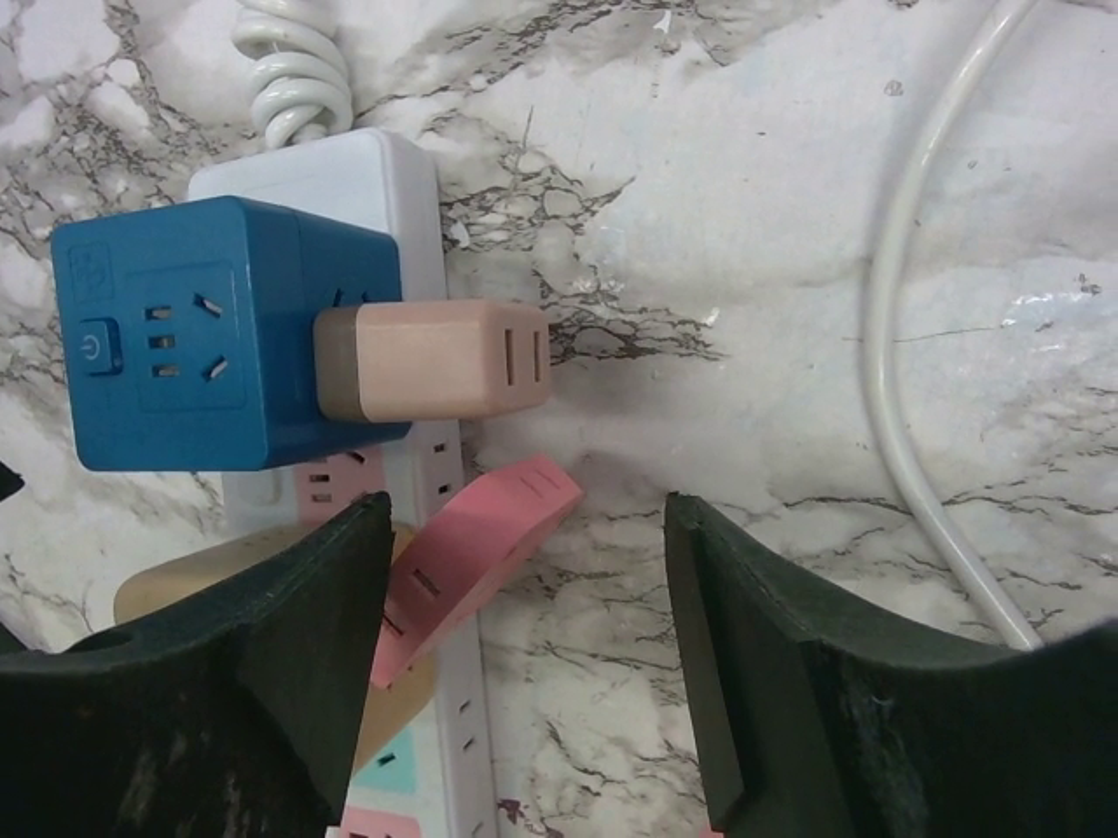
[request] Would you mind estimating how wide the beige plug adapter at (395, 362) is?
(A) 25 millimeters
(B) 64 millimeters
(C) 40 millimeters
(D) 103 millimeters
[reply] A
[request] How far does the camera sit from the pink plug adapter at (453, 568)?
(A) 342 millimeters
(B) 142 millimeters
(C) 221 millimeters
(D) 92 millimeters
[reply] B
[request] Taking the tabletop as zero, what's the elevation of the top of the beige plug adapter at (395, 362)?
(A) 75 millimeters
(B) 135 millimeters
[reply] A
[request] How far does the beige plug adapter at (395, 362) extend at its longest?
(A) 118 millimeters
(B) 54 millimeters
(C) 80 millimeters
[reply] B
